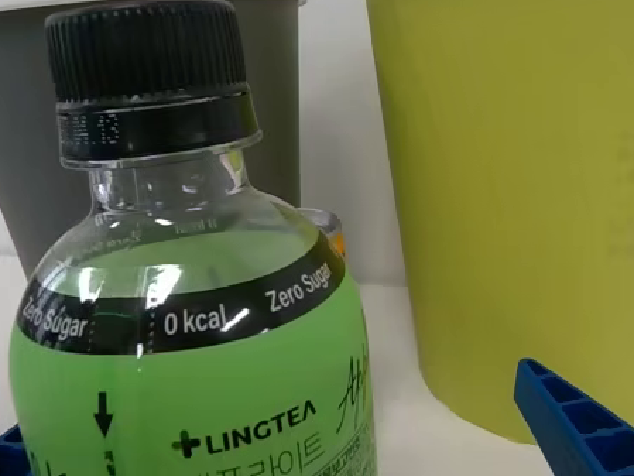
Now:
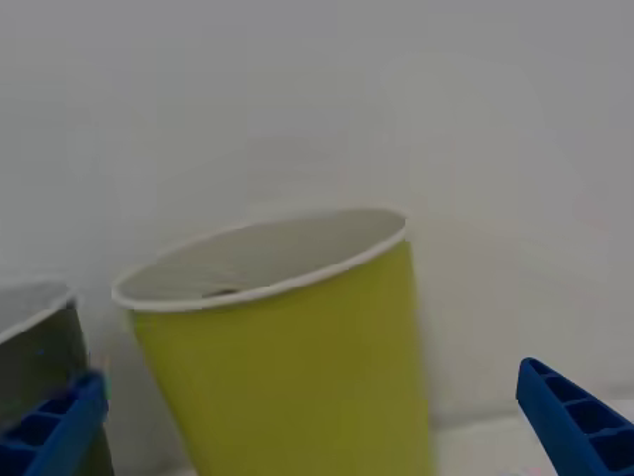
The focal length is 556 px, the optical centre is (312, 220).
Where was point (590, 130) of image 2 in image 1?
out of view
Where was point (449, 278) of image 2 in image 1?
out of view
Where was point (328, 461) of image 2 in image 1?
[615, 235]
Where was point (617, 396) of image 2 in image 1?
out of view
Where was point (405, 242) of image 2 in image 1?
out of view
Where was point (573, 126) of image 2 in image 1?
out of view
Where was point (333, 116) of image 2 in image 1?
out of view
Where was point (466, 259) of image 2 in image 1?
out of view
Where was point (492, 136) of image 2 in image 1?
out of view
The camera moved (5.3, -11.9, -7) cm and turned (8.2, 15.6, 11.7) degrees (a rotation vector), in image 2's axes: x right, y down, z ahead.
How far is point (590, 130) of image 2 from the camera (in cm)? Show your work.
Same point in image 1: out of view, so can't triangulate
Depth ≈ 45.3 cm
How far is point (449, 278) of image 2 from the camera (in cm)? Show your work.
Same point in image 1: out of view, so can't triangulate
Depth ≈ 49.2 cm
